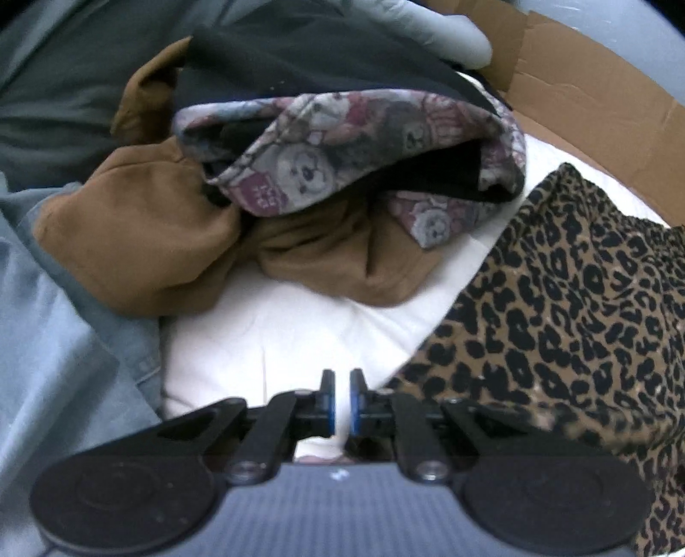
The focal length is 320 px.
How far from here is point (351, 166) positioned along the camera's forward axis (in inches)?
6.16

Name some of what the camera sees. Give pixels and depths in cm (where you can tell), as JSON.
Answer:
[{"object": "leopard-print garment", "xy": [557, 321], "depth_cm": 19.7}, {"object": "pale blue denim garment", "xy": [64, 342]}, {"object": "dark garment", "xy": [299, 52], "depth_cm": 14.1}, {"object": "bear-print garment", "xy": [342, 142], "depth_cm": 14.2}, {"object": "brown garment", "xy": [141, 248], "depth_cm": 13.8}]

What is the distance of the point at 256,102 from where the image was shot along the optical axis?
127mm

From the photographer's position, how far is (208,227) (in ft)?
0.54

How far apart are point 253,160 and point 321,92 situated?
48mm

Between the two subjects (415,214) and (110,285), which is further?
(415,214)

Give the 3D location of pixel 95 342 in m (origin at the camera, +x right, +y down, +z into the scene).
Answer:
(-0.114, 0.017, 0.115)

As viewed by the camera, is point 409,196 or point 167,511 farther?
point 409,196

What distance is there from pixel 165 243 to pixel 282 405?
0.11 meters

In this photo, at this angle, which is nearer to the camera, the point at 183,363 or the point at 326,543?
the point at 326,543

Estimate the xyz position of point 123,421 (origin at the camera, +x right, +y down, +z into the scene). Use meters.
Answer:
(-0.109, 0.058, 0.125)

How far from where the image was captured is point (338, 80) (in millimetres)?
136

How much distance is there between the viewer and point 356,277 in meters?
0.19

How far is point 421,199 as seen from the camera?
0.624ft

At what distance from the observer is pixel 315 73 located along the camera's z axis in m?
0.14

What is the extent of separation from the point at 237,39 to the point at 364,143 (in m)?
0.11

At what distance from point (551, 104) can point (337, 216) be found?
50.0 cm

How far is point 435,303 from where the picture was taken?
0.21m
